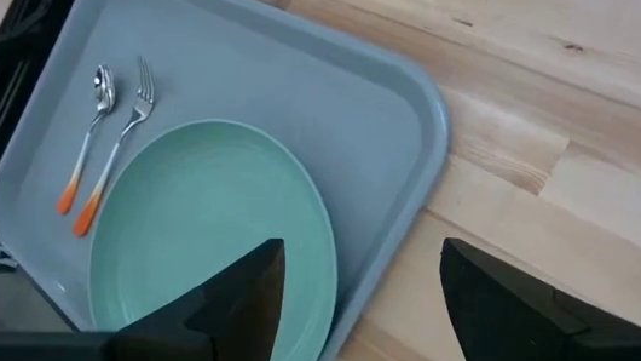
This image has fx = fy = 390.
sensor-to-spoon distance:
42 cm.
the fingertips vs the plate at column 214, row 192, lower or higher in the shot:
Lower.
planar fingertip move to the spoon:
Left by 25 cm, up by 2 cm.
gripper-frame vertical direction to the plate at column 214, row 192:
Down.
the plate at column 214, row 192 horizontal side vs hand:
Left.
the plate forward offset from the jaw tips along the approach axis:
24 cm.
